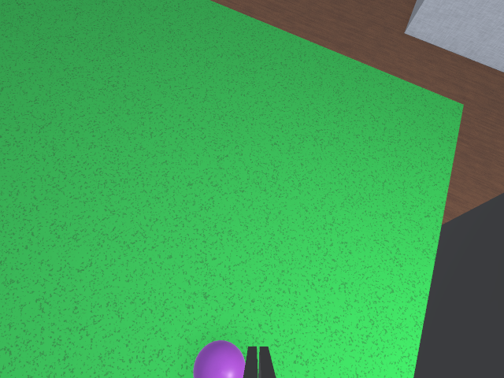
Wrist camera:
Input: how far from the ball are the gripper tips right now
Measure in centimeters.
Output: 28.9
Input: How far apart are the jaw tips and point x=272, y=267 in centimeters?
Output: 37.9
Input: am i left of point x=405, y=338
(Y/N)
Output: Y
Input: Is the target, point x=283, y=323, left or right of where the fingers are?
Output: right
